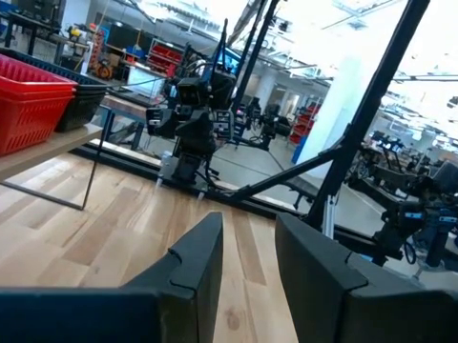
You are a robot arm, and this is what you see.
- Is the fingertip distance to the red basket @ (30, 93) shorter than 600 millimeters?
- yes
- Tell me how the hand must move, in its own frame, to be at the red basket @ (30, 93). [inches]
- 6.9 inches left / 1.2 inches up / 6.6 inches forward
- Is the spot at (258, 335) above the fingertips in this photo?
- no
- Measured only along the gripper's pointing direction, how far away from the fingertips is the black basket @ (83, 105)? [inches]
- 12.6 inches
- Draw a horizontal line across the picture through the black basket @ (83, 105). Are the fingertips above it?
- no
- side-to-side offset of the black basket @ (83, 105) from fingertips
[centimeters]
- 20.2 centimeters left
